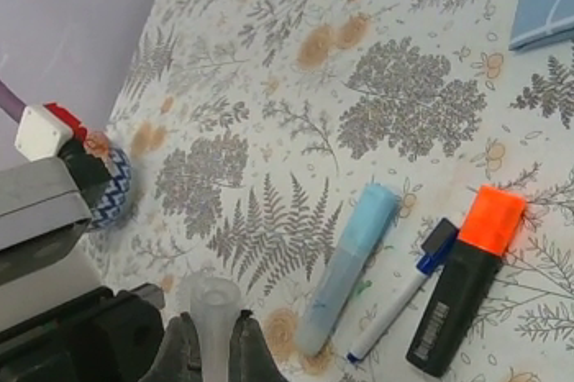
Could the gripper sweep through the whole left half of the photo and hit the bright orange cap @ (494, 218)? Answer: no
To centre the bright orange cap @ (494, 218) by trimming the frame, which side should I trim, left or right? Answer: left
